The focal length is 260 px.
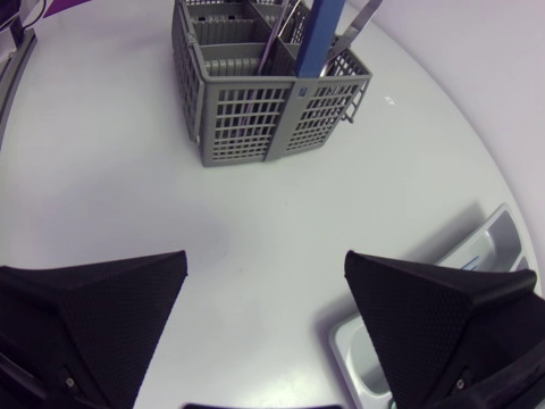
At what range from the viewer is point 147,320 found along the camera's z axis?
67 millimetres

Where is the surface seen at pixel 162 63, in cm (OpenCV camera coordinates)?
(-16.0, -20.5, 31.2)

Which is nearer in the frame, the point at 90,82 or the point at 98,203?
the point at 98,203

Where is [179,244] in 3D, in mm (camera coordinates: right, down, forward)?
(-82, 37, 219)

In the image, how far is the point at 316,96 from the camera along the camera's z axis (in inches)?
7.83

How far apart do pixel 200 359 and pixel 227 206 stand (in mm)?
144

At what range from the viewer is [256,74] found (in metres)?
0.21

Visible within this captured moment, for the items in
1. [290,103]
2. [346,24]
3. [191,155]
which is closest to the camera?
[290,103]

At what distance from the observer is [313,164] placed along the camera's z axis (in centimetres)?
29.1

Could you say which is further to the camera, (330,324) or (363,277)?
(330,324)

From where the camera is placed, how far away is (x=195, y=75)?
166 millimetres

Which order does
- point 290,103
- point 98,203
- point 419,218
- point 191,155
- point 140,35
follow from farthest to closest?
point 140,35 → point 419,218 → point 191,155 → point 98,203 → point 290,103

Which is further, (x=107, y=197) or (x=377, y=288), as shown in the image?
(x=107, y=197)

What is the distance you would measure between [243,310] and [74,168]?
23.0 cm

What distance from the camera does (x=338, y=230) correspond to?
0.26m

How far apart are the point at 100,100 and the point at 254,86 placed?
0.777 ft

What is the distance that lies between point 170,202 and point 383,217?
23.2cm

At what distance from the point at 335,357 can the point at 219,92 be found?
22.8cm

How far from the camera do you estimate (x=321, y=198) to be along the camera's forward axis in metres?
0.27

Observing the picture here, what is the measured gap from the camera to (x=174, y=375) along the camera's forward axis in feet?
0.56

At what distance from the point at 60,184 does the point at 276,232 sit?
0.782 ft

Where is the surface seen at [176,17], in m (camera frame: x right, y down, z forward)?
(-0.110, -0.213, 0.224)

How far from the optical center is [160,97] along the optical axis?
11.16 inches
